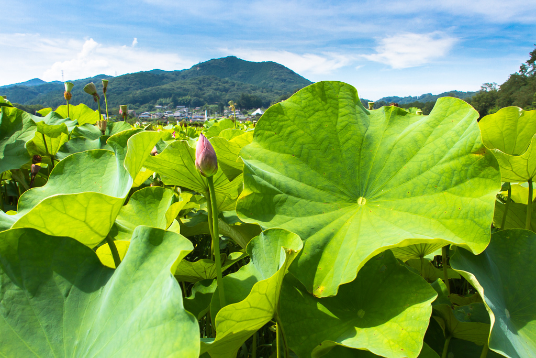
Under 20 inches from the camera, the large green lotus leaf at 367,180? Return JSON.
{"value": false}
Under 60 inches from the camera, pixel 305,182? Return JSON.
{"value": true}
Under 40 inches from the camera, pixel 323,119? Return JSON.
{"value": true}
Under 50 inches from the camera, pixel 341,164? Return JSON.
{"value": true}
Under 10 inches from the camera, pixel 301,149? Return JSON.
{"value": false}
